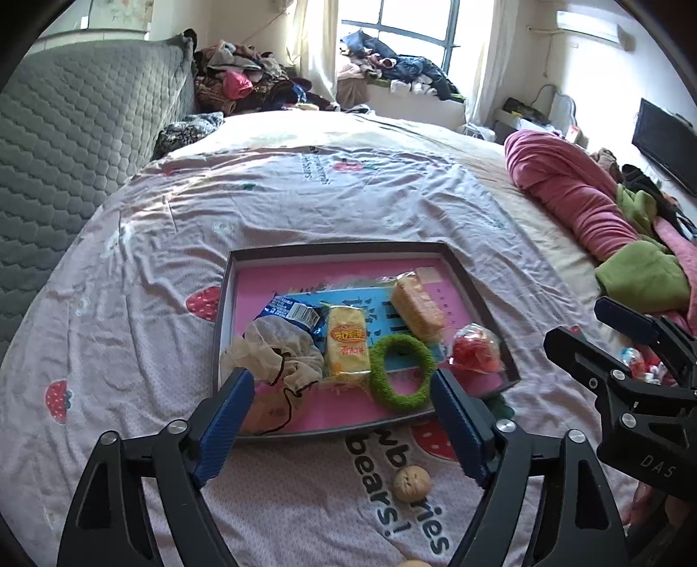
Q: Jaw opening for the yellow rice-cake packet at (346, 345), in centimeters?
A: 3.9 cm
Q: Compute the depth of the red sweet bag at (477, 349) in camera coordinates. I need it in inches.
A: Approximately 8.9 in.
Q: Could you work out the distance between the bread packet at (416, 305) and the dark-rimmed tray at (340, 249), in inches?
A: Approximately 5.1 in.
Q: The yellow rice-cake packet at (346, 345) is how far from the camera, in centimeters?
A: Roughly 24.9 cm from the viewpoint.
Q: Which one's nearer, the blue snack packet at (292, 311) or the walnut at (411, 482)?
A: The nearer one is the walnut.
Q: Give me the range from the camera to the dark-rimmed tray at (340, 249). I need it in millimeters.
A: Maybe 354 mm.
